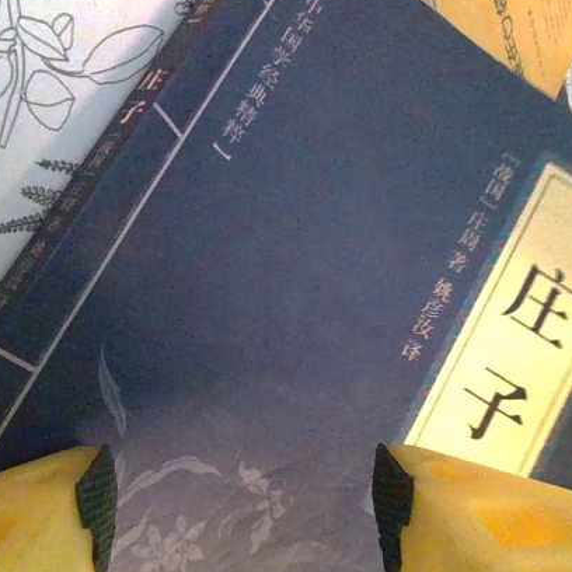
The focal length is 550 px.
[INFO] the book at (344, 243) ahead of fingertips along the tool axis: 0.038 metres
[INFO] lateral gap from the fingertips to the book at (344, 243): 0.021 metres right
